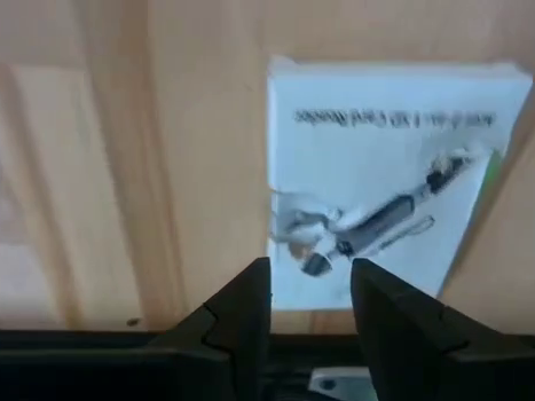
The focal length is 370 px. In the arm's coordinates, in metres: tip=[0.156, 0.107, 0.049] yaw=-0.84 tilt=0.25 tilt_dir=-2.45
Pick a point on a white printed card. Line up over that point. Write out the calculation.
White printed card: pixel (385, 185)
Spot straight below the gripper: (307, 199)
Offset right in the picture ≈ 0.029 m
Offset up in the picture ≈ 0.007 m
Picture right, in the arm's axes = (cos(yaw), sin(yaw)) = (cos(-0.84), sin(-0.84)) = (0.667, -0.745)
Picture up, in the arm's axes = (-sin(yaw), cos(yaw)) = (0.745, 0.667)
Move = offset right × picture right + offset up × picture up = 0.029 × (0.667, -0.745) + 0.007 × (0.745, 0.667) = (0.025, -0.017) m
Target = tip + move = (0.156, 0.107) + (0.025, -0.017) = (0.181, 0.090) m
Length of the move = √(0.025² + (-0.017)²) = 0.030 m
Lined up already (within 0.02 m)? 0.030 ≥ 0.02, so no
